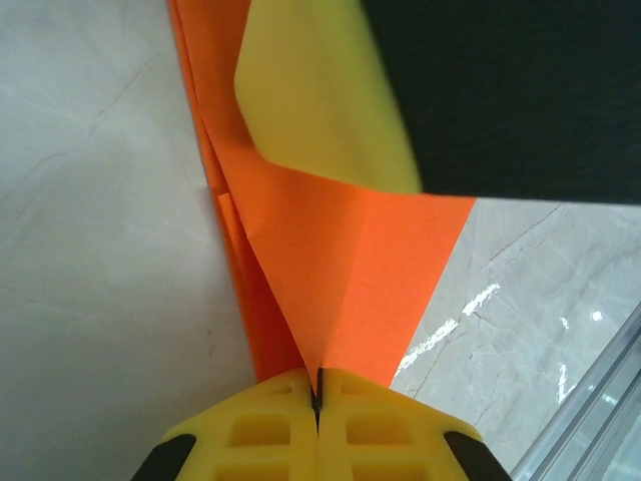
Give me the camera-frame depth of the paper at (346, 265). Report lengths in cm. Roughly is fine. 10
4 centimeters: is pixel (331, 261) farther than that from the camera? Yes.
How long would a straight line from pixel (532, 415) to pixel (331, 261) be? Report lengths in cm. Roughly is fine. 13
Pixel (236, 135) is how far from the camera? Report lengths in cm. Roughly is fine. 8
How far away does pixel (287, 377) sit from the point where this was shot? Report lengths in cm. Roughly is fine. 8
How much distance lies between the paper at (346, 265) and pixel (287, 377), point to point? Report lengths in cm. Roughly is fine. 3
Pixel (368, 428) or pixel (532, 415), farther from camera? pixel (532, 415)
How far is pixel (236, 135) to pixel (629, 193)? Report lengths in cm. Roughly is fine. 6
